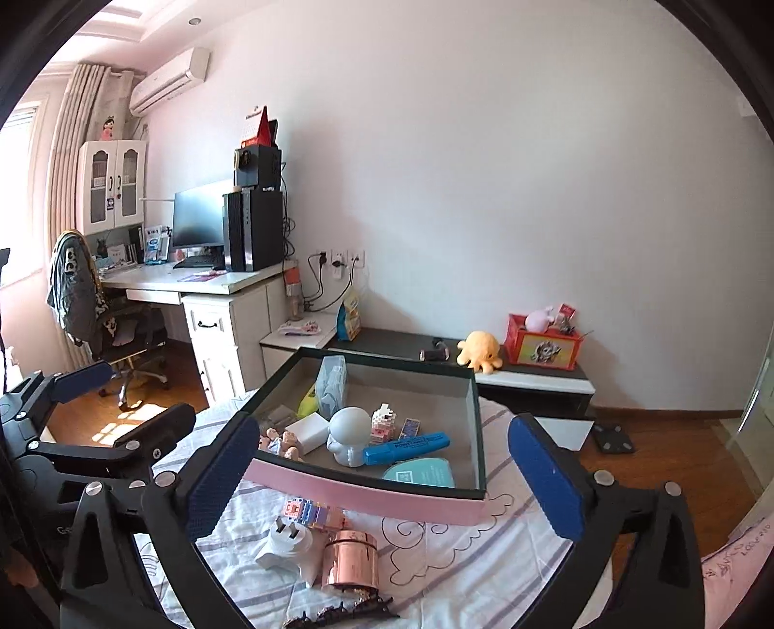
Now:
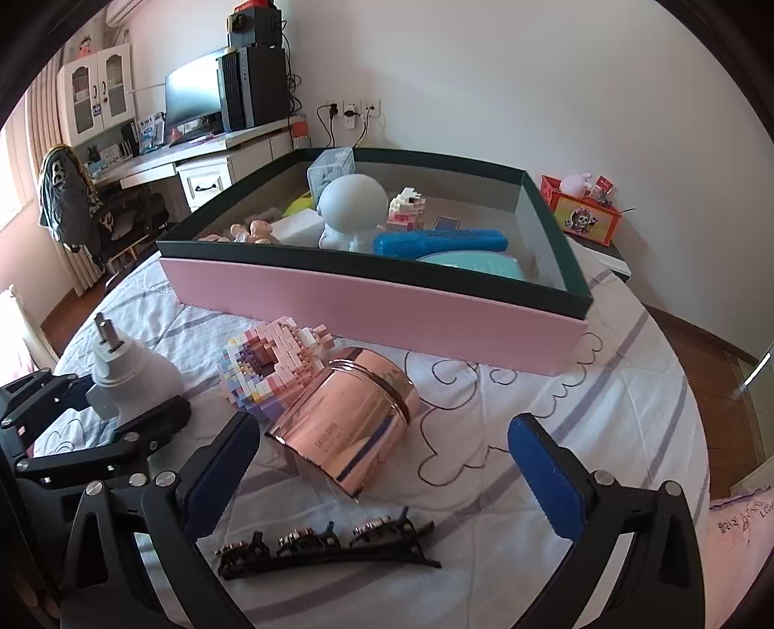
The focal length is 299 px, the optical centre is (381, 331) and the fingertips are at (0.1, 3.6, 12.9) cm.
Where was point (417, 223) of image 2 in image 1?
[390, 433]
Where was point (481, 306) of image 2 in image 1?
[424, 499]
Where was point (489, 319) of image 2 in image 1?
[428, 504]
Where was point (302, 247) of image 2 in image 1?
[319, 459]
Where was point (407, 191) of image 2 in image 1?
[383, 408]
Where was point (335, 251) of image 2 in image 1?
[339, 464]
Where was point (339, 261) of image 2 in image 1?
[342, 476]
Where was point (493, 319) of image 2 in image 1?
[430, 504]
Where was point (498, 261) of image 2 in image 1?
[437, 464]
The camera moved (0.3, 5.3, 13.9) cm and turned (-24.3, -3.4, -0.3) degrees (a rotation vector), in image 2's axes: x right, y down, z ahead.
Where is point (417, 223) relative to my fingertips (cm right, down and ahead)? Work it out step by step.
Same point in image 1: (390, 433)
Lens distortion: too large to triangulate
Depth ≈ 22.0 cm
Right of the camera ≈ 2.8 cm
Down from the camera ≈ -8.4 cm
From the fingertips = (right, down, depth) - fingertips = (2.8, -8.4, 22.0) - (0.1, 3.6, 12.9) = (2.7, -12.0, 9.1) cm
Between the fingers? no
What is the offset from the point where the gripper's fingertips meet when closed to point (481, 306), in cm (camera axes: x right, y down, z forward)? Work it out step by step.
Same point in image 1: (424, 499)
Lens distortion: too large to triangulate
Depth ≈ 13.7 cm
Right of the camera ≈ 4.8 cm
Down from the camera ≈ -1.2 cm
From the fingertips = (right, down, depth) - fingertips = (4.8, -1.2, 13.7) - (0.1, 3.6, 12.9) = (4.7, -4.8, 0.8) cm
Between the fingers? no
